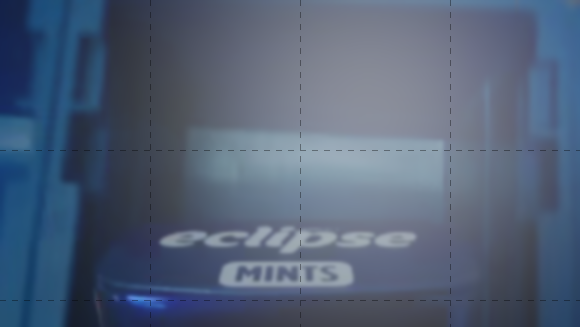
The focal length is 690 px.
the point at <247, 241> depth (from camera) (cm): 7.0
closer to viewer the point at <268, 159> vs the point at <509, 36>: point at <509, 36>
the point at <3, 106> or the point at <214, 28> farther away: point at <3, 106>
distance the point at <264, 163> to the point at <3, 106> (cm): 8.0
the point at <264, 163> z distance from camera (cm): 21.2
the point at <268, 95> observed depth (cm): 19.2
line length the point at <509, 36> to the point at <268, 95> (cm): 6.7
